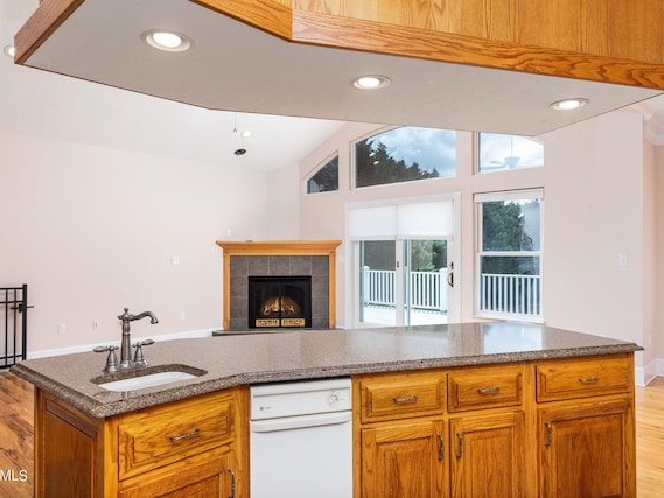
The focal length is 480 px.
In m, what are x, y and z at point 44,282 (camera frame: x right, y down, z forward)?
(-3.45, 0.41, 5.86)

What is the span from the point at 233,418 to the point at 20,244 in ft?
17.0

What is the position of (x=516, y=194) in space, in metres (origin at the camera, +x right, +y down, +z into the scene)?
(2.05, -0.61, 5.34)

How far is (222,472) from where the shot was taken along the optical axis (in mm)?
1707

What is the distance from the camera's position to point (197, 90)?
66.3 inches

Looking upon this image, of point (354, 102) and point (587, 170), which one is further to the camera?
point (587, 170)

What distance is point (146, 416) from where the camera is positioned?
1521 millimetres

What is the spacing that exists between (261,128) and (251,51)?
5494 mm

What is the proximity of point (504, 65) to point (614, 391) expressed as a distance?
5.52ft

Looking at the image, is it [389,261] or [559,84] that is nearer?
[559,84]

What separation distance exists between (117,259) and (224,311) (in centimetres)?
174

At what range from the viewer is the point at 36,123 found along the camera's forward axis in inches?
217

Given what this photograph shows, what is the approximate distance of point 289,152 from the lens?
7.55 m

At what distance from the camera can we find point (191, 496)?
5.32 feet

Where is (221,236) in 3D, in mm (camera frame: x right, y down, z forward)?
(-1723, -199, 7544)

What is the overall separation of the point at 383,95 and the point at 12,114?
17.0 ft

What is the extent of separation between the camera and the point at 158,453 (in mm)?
1542

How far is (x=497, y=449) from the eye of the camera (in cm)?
207

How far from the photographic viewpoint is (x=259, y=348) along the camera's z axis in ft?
7.31

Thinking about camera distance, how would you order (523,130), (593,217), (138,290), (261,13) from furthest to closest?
(138,290)
(593,217)
(523,130)
(261,13)

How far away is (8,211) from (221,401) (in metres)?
5.22

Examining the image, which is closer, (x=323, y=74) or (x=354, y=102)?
(x=323, y=74)

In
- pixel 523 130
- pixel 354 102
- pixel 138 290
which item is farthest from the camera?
pixel 138 290
